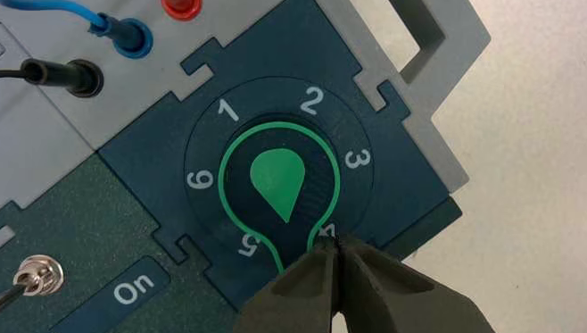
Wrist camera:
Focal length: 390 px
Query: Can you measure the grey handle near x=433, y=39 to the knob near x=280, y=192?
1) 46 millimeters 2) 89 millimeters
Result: 2
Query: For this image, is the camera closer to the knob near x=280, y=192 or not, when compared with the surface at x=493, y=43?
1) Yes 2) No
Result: 1
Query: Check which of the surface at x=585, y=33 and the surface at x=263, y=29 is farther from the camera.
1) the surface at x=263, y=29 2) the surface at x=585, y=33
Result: 2
